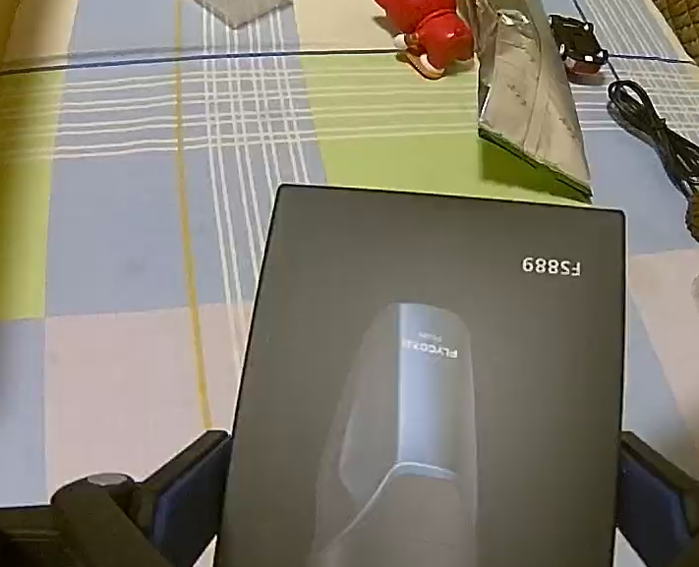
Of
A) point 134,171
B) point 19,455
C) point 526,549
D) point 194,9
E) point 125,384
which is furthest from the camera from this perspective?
point 194,9

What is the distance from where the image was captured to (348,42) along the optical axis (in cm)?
45.6

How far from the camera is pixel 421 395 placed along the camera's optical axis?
0.459ft

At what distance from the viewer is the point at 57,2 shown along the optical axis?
1.436 feet

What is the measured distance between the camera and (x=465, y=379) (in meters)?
0.140

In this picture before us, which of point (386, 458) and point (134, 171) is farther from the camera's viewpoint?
point (134, 171)

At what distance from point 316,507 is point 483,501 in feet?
0.104

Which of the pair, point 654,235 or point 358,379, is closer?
point 358,379

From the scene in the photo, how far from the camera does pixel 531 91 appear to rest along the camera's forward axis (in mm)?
394

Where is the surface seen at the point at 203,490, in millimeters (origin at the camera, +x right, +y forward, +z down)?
(-27, 130, 38)

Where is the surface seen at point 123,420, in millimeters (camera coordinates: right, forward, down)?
(-97, 298, 58)

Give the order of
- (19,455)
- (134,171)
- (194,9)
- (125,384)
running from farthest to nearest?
(194,9) > (134,171) > (125,384) > (19,455)

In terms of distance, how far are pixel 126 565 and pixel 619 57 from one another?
51.6 cm

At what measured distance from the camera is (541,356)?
14.1 cm

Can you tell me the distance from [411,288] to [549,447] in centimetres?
4.2

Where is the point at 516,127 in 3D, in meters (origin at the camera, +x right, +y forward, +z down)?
(0.090, 0.385, -0.085)

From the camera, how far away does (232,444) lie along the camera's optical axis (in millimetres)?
142

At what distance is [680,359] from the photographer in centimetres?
35.7

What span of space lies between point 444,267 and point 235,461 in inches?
2.26

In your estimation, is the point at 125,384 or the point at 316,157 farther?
the point at 316,157

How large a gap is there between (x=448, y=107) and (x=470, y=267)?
30.9 centimetres

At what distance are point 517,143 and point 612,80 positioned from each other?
0.153m

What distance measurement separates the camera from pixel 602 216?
5.89 inches
